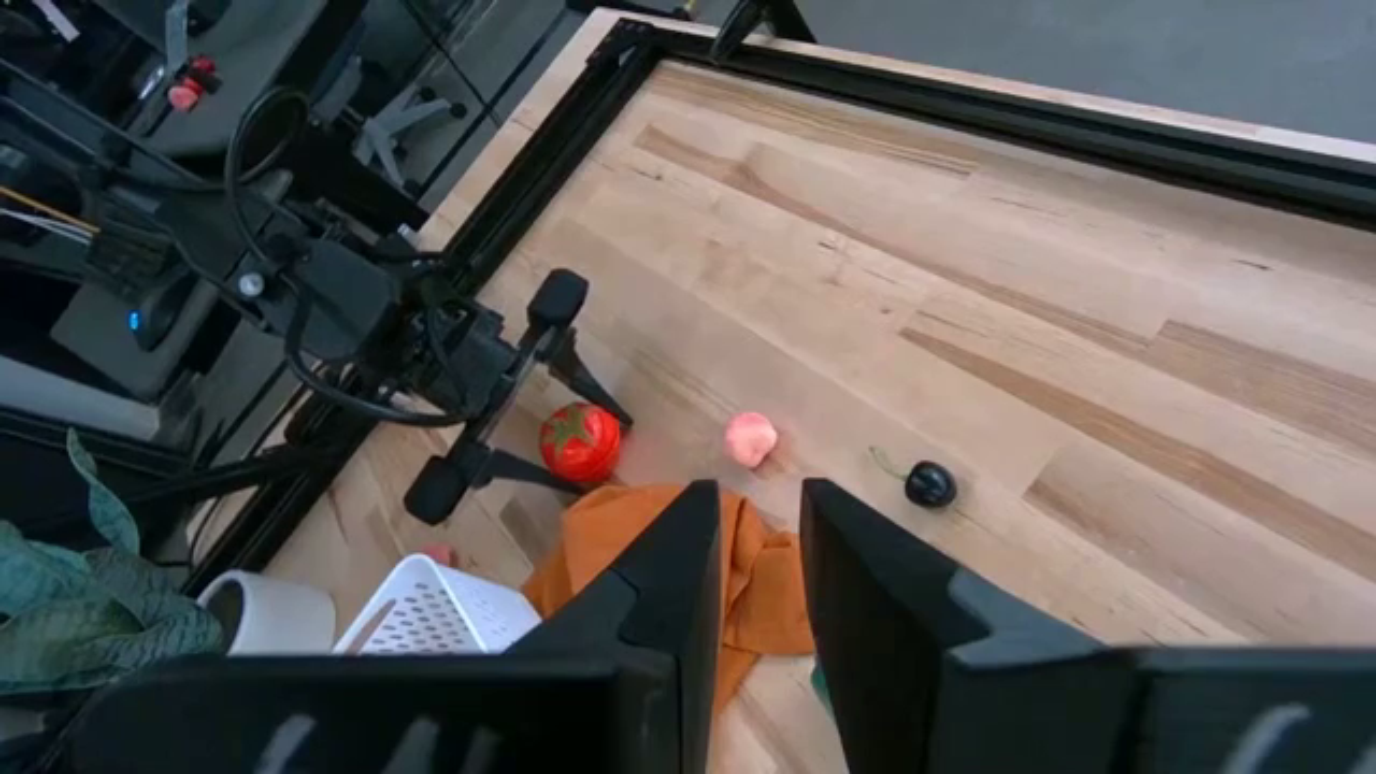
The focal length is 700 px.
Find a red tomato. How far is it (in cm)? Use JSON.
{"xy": [581, 431], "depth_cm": 47.0}
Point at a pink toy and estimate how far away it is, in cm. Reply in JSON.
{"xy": [753, 437], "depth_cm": 41.7}
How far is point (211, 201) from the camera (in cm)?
41.0
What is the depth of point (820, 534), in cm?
9.1
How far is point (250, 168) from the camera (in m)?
0.453
